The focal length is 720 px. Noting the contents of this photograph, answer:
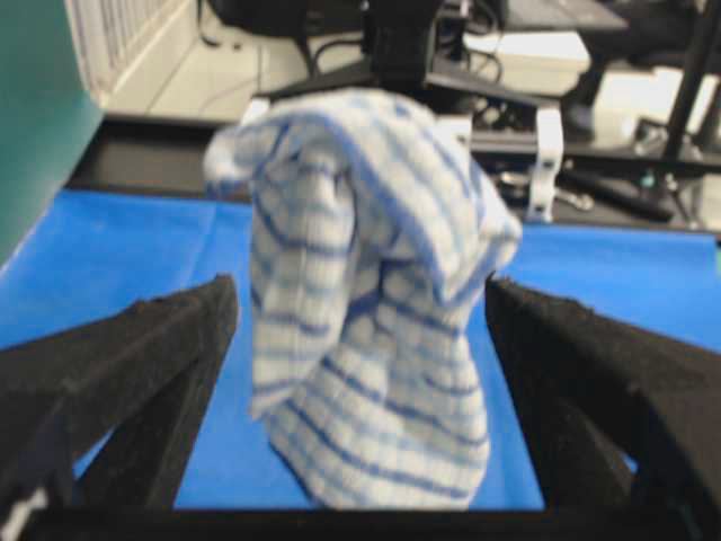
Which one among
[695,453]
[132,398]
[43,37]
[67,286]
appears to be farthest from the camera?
[43,37]

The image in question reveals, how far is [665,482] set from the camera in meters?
0.09

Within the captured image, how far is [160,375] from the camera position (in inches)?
4.80

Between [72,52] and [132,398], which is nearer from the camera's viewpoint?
[132,398]

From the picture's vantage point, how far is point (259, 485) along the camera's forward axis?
490 mm

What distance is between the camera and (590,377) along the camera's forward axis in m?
0.10

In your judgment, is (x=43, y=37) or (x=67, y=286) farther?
(x=43, y=37)

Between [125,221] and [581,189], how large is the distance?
52.6 centimetres

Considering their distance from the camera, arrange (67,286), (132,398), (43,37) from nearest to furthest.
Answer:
1. (132,398)
2. (67,286)
3. (43,37)

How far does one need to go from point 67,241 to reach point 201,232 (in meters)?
0.13

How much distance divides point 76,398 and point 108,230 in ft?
2.22

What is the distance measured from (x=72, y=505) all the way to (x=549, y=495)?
0.08 metres

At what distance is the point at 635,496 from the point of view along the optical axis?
92 millimetres

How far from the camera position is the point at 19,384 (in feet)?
0.31

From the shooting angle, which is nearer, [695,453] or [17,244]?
[695,453]

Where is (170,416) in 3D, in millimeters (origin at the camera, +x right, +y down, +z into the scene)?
(-33, 28, 135)

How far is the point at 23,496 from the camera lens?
88 millimetres

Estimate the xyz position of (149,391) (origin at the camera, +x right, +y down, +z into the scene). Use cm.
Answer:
(-3.3, 2.1, 11.8)

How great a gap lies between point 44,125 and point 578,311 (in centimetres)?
76.4

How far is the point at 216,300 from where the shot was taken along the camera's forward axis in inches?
5.94

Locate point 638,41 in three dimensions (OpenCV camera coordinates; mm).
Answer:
(597, -462, 1468)

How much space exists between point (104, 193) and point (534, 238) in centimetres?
47.2

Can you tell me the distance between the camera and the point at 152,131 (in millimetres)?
938
